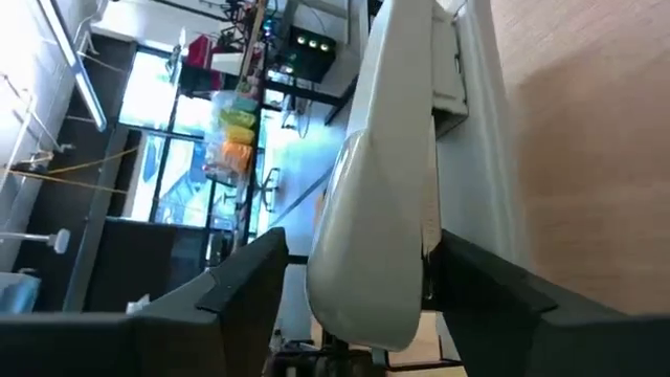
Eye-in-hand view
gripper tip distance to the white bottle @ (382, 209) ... 0.9 inches
